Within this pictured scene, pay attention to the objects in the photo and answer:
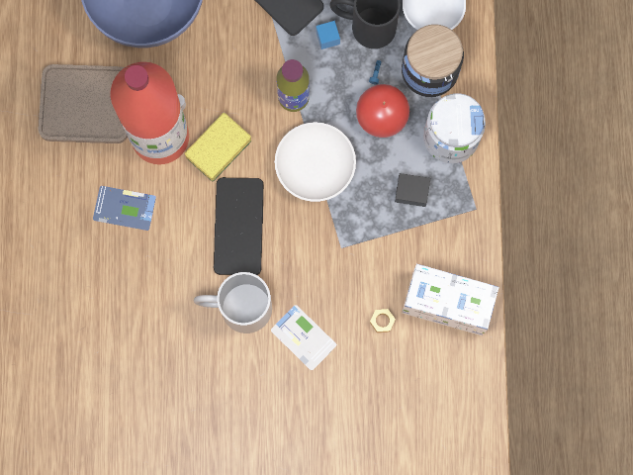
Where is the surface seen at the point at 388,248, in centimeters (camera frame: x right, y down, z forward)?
(10.6, 1.7, 223.5)

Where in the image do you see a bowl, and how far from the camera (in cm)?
[315, 161], 225.2 cm

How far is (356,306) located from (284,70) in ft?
1.190

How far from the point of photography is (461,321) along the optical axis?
2137mm

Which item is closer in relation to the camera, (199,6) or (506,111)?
(199,6)

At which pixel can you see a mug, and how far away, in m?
(241, 302), 2.216 m

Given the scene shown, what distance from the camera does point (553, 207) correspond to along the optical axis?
10.317 ft

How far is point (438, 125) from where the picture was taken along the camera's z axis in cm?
216.0

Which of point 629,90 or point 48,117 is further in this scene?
point 629,90

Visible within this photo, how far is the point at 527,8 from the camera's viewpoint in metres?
3.224

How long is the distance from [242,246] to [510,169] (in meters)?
1.077

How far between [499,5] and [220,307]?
1.361 meters

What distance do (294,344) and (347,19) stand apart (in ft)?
1.653

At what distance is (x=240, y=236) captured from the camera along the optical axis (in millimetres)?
2230

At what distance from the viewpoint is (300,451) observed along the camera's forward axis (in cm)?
218.0

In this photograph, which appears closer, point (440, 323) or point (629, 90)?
point (440, 323)

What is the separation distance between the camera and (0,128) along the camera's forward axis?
89.29 inches

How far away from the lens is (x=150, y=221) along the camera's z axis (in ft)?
7.353

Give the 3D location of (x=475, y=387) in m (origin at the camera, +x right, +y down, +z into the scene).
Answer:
(0.231, 0.218, 2.198)
